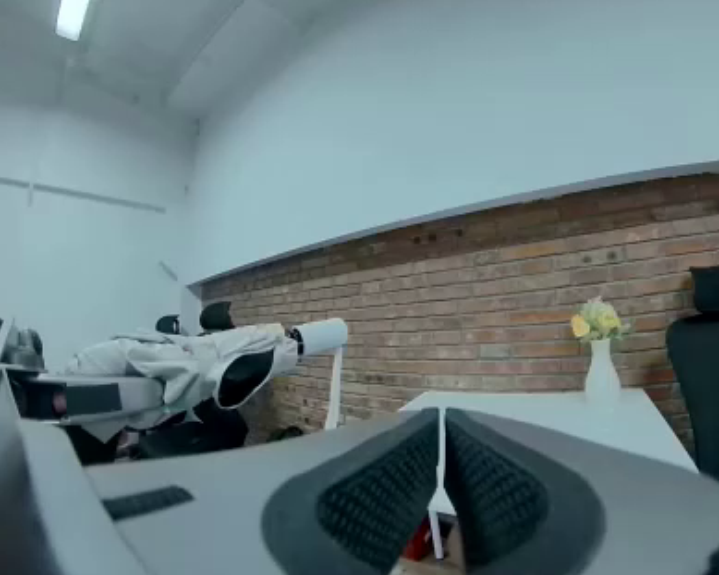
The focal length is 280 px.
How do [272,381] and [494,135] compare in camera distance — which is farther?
[272,381]

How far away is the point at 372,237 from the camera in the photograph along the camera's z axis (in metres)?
1.339

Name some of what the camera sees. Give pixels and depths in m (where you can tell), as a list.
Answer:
- table (538, 418)
- white jacket (196, 355): 0.234 m

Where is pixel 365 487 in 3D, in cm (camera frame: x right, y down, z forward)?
(-0.1, 5.7, 7.2)

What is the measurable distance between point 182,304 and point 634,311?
3.354 m

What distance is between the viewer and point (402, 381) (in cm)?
121.0

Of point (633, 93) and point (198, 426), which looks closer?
point (633, 93)

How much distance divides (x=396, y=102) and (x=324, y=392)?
4.950 feet

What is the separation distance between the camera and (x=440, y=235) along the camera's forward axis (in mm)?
1099

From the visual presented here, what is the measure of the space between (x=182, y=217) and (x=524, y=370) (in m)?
3.313

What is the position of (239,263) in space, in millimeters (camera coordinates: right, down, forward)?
(-811, -154, 1908)

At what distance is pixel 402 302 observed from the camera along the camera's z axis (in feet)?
3.996

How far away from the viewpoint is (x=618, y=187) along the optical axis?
0.646m

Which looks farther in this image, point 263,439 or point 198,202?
point 198,202

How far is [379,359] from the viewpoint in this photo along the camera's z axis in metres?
1.293

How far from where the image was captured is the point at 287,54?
5.970 ft

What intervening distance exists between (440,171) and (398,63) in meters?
0.674

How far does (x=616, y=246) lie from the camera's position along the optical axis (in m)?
0.661
